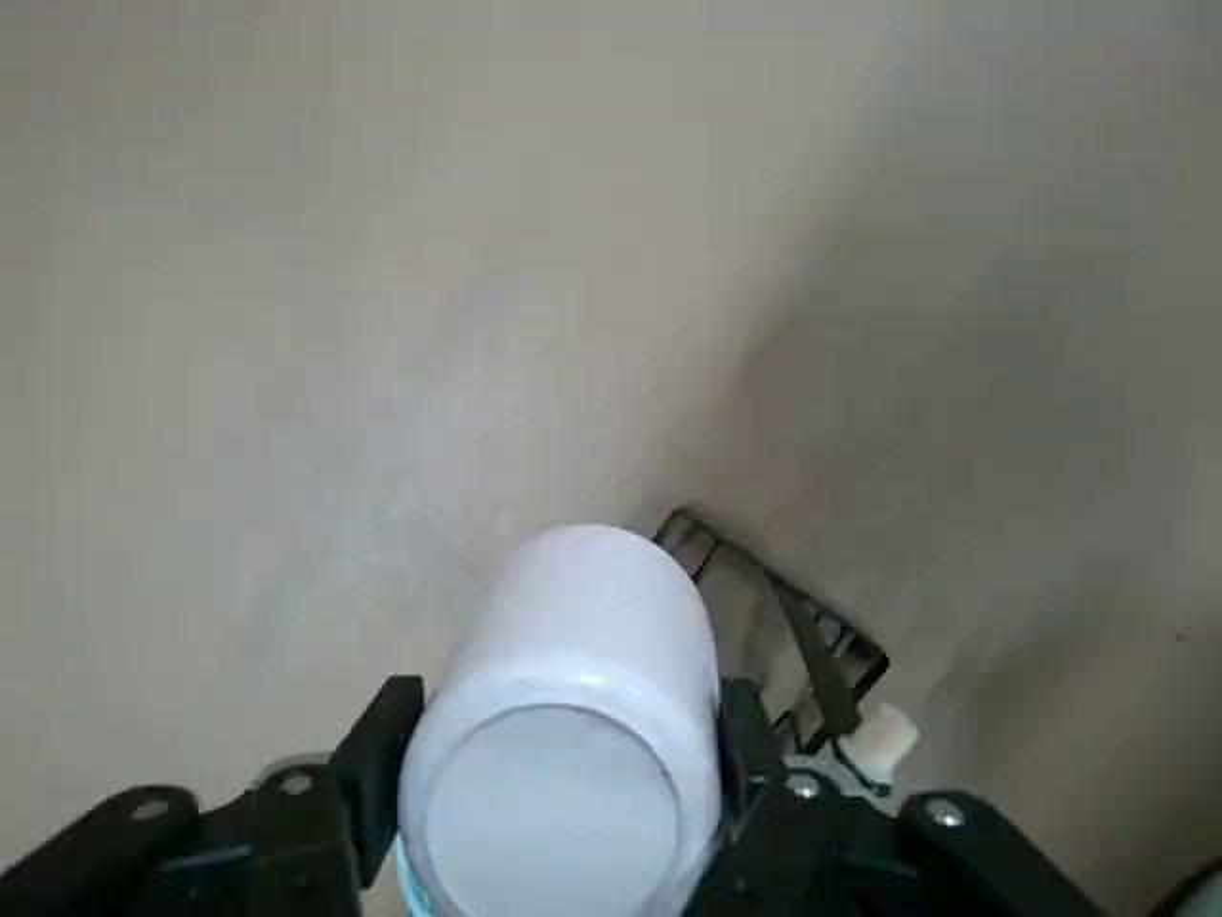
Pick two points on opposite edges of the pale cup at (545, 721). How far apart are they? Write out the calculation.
Physical size ~ 5.2 cm
Opposite edges: (421, 721), (715, 721)
Apparent size = 715 - 421 = 294 px
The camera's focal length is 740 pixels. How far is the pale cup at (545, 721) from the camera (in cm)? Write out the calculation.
Distance from the camera = focal length * physical size / apparent size = 740 * 5.2 / 294 = 13.1 cm
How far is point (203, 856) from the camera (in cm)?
9.7
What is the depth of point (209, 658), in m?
0.405
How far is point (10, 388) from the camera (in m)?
0.392
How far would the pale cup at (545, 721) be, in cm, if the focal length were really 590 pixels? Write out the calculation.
Distance from the camera = focal length * physical size / apparent size = 590 * 5.2 / 294 = 10.4 cm
